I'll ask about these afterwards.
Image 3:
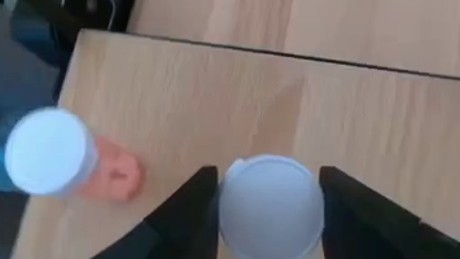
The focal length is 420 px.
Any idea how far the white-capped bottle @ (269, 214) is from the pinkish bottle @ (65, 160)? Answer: about 6.4 centimetres
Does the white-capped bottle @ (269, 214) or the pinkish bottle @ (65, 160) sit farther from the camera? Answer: the pinkish bottle
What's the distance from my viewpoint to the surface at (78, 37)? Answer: about 20.4 centimetres
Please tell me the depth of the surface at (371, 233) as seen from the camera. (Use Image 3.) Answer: about 7.4 centimetres
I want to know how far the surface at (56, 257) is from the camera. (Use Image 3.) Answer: about 18.1 centimetres
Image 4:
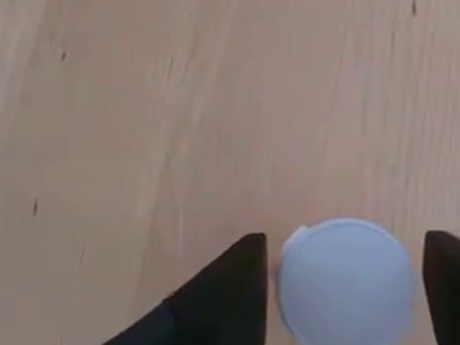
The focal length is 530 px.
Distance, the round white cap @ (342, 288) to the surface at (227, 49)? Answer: about 9.5 centimetres
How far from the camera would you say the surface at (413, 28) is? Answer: about 16.5 centimetres
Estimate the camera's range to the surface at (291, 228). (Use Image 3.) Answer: about 10.3 centimetres
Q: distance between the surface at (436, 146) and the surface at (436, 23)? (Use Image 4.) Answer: about 4.0 centimetres
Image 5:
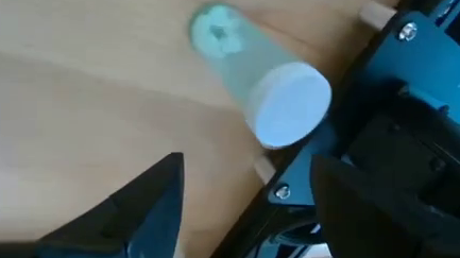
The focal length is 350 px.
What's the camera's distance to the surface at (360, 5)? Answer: about 17.2 centimetres
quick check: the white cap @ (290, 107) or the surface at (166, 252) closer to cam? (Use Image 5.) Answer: the surface at (166, 252)
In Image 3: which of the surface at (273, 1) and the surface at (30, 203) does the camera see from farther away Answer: the surface at (273, 1)
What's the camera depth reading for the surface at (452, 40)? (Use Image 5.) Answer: about 18.0 centimetres
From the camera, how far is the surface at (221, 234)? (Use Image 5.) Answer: about 25.4 centimetres
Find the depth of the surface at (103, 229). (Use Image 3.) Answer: about 18.1 centimetres
